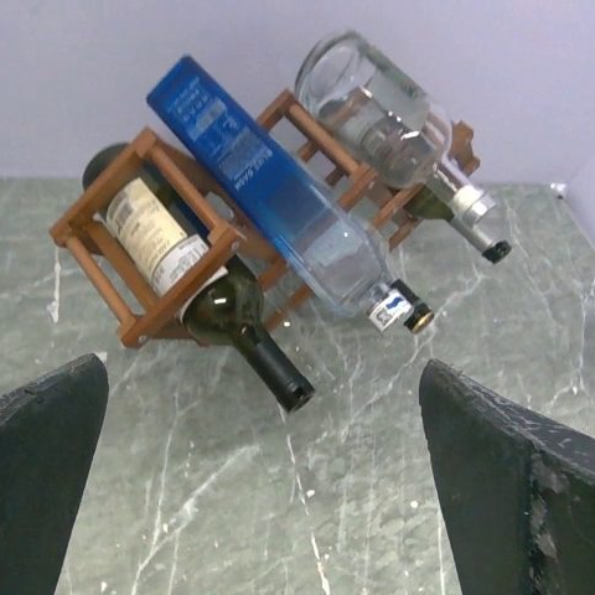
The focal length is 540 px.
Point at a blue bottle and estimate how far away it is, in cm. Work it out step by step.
Position in the image: (326, 247)
Endpoints: (259, 231), (316, 181)
Size in the image = √((316 - 259)² + (231 - 181)²) = 76 px
Real size ≈ 6.1 cm
Depth = focal length · real size / size in the image = 540 · 6.1 / 76 = 43.3 cm
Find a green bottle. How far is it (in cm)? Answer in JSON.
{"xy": [155, 226], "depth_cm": 45.4}
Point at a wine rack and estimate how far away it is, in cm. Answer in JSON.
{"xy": [78, 232], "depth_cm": 45.5}
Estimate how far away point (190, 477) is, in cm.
51.8
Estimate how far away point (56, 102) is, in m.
0.621
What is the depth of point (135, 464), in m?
0.513
